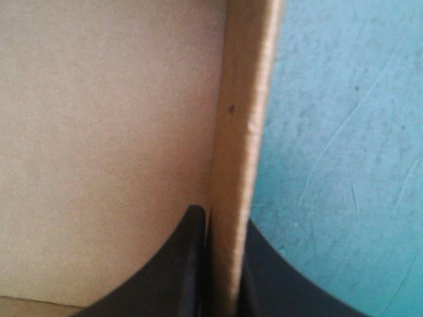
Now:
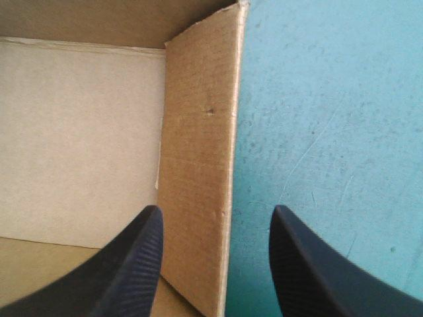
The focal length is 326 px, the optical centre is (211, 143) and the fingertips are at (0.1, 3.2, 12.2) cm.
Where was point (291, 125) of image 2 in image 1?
[320, 76]
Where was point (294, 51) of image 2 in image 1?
out of view
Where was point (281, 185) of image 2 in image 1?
[303, 179]
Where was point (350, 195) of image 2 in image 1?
[413, 190]
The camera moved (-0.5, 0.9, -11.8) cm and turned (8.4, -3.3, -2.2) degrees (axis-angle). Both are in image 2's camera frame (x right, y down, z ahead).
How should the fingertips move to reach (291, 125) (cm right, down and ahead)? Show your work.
Match in image 1: (320, 76)
Lens distortion: small
With the camera's turn undone = (320, 76) rotated by (-8.4, 3.3, 2.2) degrees = (341, 128)
Disparity in x = 341 - 291 = 50 px
Pixels from centre = 341 - 211 = 130 px
Depth = (focal length · move right - pixels from centre · move ahead) / disparity = (326 · (-0.5) - 130 · (-11.8)) / 50 = (-163 - (-1534)) / 50 = 1371 / 50 = 27.4 cm
Right of the camera = (x - centre x) · depth / focal length = (291 - 211) · 27.4 / 326 = 6.7 cm
Down from the camera = (y - centre y) · depth / focal length = (125 - 143) · 27.4 / 326 = -1.5 cm
From the fingertips = (right, down, depth) - fingertips = (6.7, -1.5, 27.4) - (0.1, 3.2, 12.2) = (6.6, -4.7, 15.2) cm
Between the fingers? no
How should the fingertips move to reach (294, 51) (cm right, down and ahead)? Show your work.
Match in image 1: out of view, so can't triangulate
Depth by eye ≈ 27.9 cm
Right of the camera = (x - centre x) · depth / focal length = (294 - 211) · 27.9 / 326 = 7.1 cm
Down from the camera = (y - centre y) · depth / focal length = (51 - 143) · 27.9 / 326 = -7.9 cm
From the fingertips = (right, down, depth) - fingertips = (7.1, -7.9, 27.9) - (0.1, 3.2, 12.2) = (7.0, -11.1, 15.7) cm
Between the fingers? no
